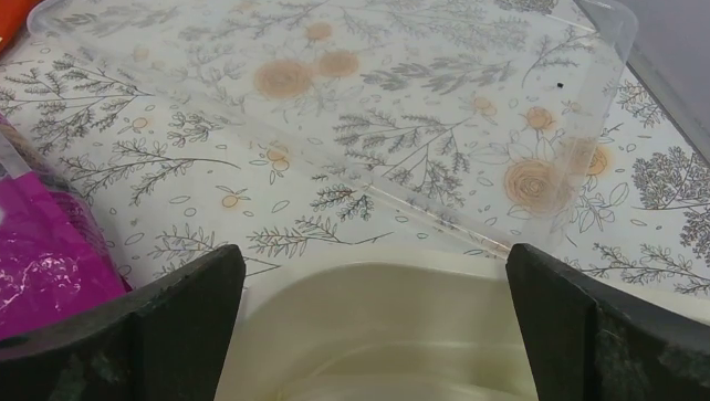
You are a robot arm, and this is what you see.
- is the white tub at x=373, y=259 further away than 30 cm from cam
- no
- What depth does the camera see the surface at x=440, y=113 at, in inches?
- 12.3 in
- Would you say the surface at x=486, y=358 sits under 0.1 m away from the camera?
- no
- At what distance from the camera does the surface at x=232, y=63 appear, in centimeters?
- 34.1 cm
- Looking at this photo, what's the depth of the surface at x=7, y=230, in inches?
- 7.4 in
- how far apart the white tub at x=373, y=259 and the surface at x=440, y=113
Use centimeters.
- 17.3 cm
